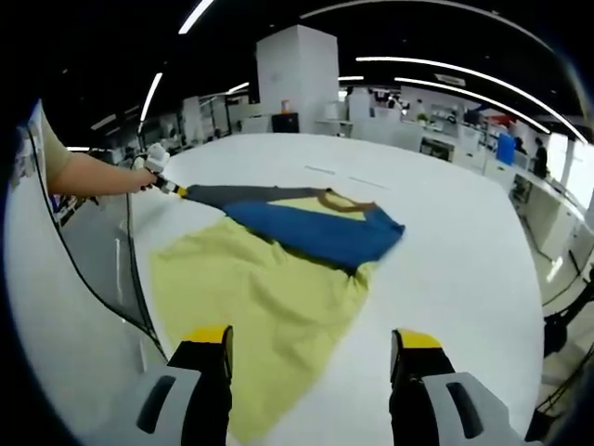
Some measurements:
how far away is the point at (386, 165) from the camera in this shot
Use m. 0.630
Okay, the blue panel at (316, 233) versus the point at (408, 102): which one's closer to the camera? blue panel at (316, 233)
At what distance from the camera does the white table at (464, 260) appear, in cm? 25.2
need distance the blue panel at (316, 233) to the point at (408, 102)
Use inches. 256.5
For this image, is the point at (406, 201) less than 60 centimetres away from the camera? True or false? true
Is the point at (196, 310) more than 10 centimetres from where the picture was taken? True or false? true
